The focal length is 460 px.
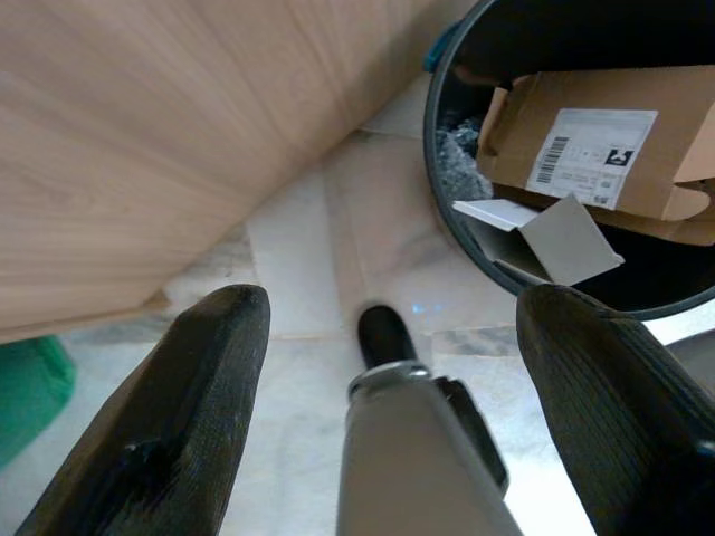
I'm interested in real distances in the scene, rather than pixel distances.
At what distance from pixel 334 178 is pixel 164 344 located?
0.596m

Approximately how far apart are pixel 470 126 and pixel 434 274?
0.205 meters

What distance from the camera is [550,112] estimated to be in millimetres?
498

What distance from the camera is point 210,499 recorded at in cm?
6.8

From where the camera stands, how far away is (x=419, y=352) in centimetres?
64.4

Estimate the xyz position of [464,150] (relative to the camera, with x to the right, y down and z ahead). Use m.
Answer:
(0.128, -0.140, 0.549)

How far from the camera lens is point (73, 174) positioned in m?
0.260

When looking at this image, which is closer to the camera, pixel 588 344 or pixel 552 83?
pixel 588 344

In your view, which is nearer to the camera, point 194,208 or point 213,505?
point 213,505

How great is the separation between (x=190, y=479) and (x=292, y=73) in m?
0.320

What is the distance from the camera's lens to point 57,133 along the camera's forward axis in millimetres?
225

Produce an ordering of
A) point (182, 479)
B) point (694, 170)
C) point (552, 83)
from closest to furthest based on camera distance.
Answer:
point (182, 479) < point (694, 170) < point (552, 83)

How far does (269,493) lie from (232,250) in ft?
1.181

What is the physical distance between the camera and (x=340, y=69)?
1.252ft

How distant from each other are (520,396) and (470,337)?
0.353 feet

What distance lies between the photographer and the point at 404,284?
0.645m

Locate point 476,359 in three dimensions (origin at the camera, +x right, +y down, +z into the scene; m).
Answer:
(0.166, 0.133, 0.638)

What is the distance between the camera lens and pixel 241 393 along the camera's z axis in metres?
0.081

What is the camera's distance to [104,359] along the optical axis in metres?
0.684

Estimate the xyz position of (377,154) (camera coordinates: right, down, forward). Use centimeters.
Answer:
(2.5, -15.7, 64.3)

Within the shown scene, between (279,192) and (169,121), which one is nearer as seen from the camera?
(169,121)

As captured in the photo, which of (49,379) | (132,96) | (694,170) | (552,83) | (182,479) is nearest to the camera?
(182,479)

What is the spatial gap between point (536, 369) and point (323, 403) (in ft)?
1.952
